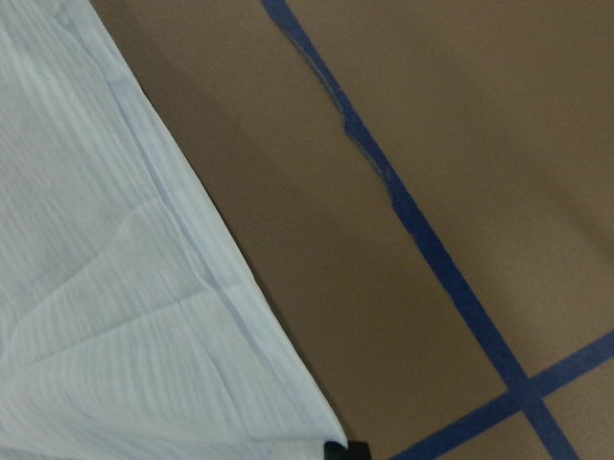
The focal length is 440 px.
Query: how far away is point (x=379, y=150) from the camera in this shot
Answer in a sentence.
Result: Seen from the camera, point (x=379, y=150) lies at a depth of 20.4 cm.
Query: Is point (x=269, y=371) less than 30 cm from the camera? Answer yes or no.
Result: yes
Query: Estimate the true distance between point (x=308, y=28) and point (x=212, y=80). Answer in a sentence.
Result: The distance separating point (x=308, y=28) and point (x=212, y=80) is roughly 5.2 cm.
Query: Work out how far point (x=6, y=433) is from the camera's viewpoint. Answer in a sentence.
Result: Point (x=6, y=433) lies at roughly 20.3 cm from the camera.
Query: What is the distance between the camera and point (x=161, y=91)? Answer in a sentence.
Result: The z-distance from the camera to point (x=161, y=91) is 21.6 cm.
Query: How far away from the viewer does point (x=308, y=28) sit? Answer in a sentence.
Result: The picture puts point (x=308, y=28) at a depth of 20.8 cm.
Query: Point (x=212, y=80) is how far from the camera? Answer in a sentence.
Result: Relative to the camera, point (x=212, y=80) sits at a depth of 21.3 cm.
